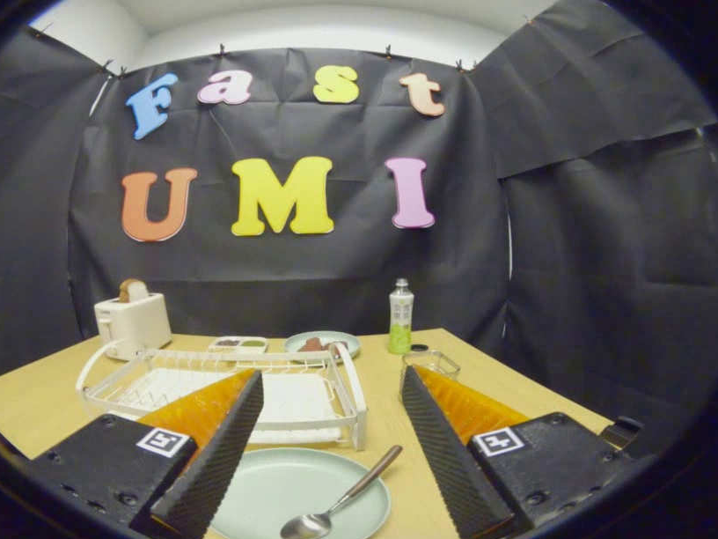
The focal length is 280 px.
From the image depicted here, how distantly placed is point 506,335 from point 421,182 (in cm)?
78.5

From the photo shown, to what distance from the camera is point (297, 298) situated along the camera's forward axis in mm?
911

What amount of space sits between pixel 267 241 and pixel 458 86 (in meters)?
1.222

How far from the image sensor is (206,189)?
0.834 meters

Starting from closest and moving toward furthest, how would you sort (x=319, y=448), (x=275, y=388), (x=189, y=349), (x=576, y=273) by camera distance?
(x=319, y=448), (x=275, y=388), (x=189, y=349), (x=576, y=273)

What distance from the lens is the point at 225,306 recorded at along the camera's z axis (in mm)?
860

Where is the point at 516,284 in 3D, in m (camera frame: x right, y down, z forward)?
(0.629, 0.070, 1.008)

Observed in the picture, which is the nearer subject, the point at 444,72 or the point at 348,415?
the point at 348,415

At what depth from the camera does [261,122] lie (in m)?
0.863

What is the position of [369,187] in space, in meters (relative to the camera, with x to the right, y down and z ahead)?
(0.042, -0.329, 0.956)

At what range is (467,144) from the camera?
102.9cm

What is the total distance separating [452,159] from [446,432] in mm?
1143

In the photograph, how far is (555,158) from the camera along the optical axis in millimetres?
727

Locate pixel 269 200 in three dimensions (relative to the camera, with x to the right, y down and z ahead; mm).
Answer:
(-294, -263, 885)

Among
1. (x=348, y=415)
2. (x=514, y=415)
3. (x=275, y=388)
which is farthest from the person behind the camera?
(x=275, y=388)

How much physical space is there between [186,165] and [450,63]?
4.658 feet

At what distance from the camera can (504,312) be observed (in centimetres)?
104.7

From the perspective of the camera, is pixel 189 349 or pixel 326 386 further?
pixel 189 349

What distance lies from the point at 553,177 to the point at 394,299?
29.39 inches

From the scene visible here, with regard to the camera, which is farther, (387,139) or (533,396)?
(387,139)

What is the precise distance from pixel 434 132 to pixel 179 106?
1.051 m

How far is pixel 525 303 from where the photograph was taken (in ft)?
3.109

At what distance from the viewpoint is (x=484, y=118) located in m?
1.038
